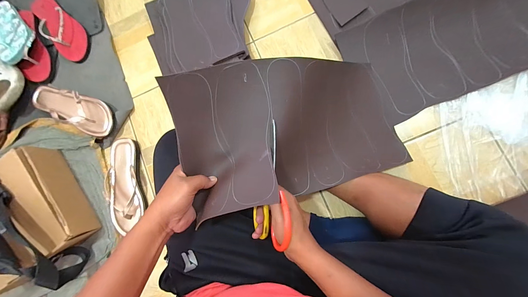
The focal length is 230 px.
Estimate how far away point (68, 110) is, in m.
0.589
